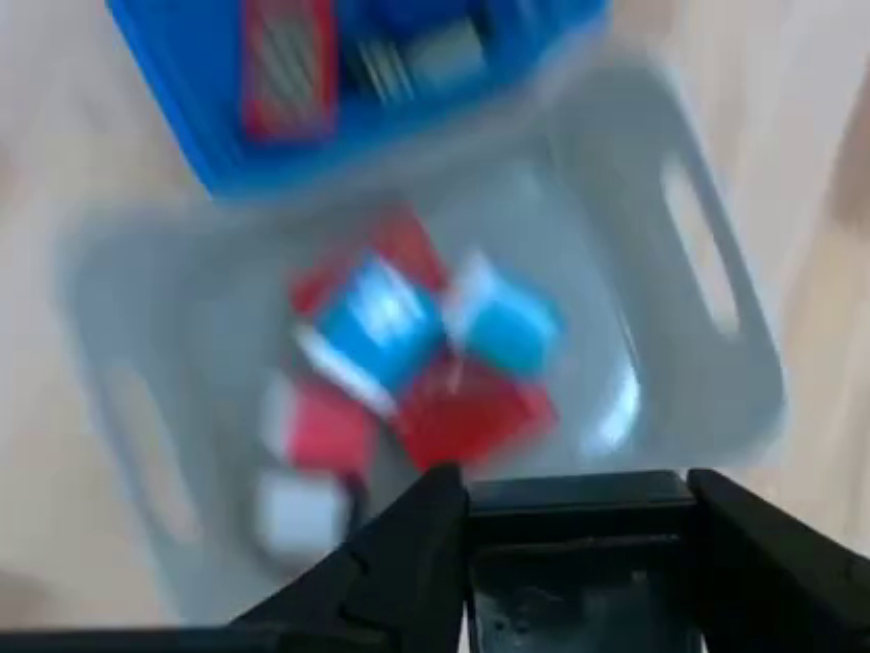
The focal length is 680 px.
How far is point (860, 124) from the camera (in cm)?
30.6
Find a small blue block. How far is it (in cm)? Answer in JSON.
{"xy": [501, 322], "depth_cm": 22.3}
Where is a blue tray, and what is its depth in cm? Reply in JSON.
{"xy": [182, 32], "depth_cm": 26.9}
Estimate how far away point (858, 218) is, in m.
0.304
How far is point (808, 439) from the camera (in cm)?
29.7
